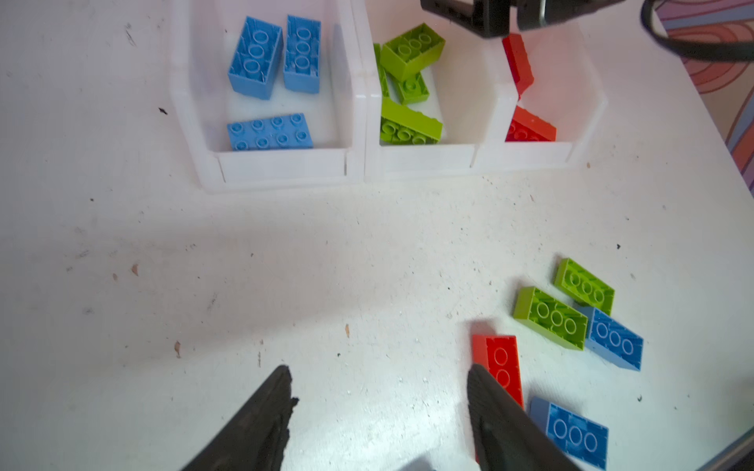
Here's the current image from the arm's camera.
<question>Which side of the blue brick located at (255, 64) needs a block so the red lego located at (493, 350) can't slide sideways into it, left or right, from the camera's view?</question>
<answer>Right</answer>
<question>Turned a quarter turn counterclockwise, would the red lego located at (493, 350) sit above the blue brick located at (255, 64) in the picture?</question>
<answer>Yes</answer>
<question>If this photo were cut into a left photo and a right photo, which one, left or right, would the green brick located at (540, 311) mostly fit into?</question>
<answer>Right</answer>
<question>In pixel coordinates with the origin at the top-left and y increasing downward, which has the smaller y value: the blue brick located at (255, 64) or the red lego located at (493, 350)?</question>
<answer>The blue brick</answer>
